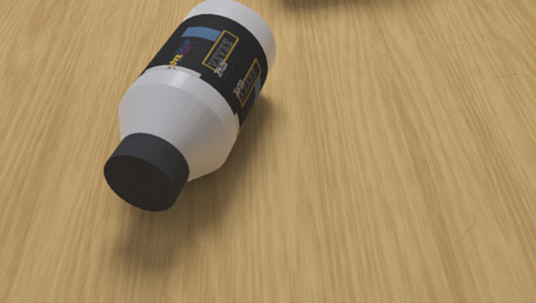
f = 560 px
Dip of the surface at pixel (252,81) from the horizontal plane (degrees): 75
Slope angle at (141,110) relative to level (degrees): 36
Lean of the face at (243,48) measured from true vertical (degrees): 45
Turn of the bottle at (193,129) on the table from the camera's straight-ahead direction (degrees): 17
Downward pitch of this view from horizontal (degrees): 43
